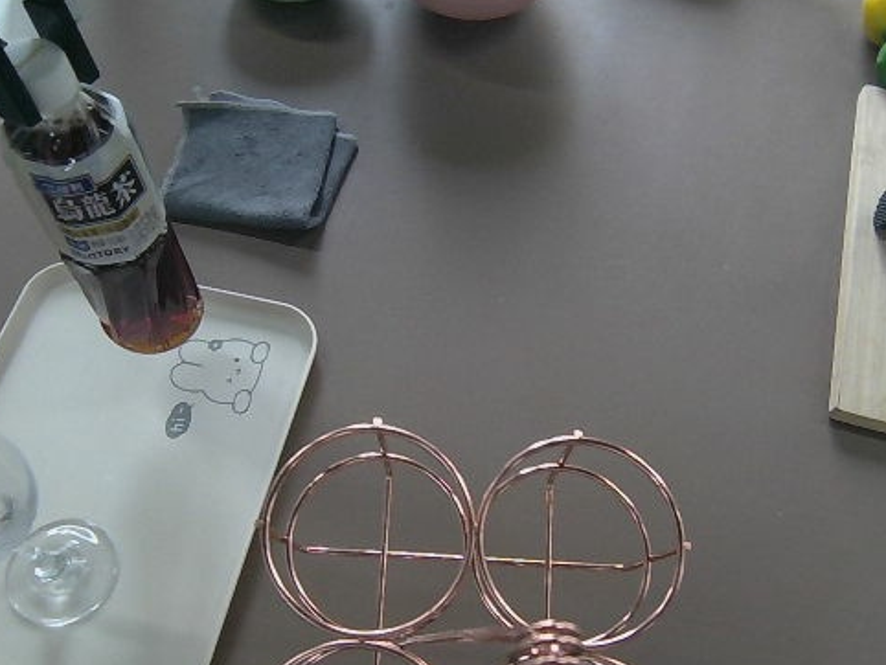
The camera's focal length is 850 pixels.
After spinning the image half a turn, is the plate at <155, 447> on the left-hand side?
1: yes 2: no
2: no
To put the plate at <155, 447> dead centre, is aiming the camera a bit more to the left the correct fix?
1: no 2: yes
2: yes
